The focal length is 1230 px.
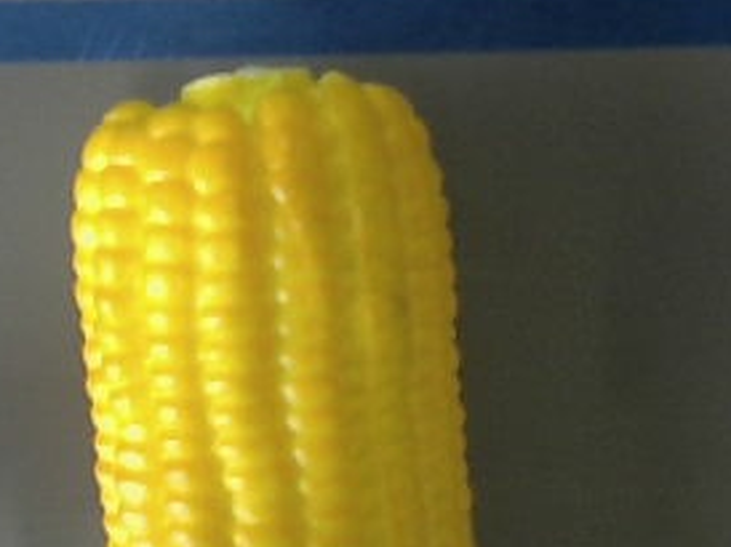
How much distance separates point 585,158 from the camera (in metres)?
0.206

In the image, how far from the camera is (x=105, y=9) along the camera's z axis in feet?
0.629

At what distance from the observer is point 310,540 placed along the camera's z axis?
0.158 meters

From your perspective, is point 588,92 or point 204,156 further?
point 588,92

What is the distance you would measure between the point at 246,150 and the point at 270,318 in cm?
2.1

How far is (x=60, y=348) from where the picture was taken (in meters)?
0.195

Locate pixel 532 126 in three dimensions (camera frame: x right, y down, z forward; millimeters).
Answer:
(26, -24, 204)

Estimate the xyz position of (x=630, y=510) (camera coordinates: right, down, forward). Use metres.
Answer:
(0.043, 0.039, 0.212)

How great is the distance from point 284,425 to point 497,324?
0.194ft

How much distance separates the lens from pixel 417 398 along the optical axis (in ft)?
0.545

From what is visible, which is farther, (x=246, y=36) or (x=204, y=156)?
(x=246, y=36)

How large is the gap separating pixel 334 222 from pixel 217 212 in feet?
0.049

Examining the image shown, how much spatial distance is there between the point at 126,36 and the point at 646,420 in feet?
0.346

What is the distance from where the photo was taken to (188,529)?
6.22 inches

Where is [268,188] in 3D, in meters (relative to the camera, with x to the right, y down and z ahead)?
(-0.012, -0.011, 0.154)

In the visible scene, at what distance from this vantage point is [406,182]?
16.4 cm

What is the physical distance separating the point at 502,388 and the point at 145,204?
0.077 metres

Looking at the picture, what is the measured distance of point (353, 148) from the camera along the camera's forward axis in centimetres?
16.0

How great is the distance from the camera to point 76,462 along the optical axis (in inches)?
7.76

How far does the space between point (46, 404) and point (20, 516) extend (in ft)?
0.063

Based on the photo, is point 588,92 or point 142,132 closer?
point 142,132
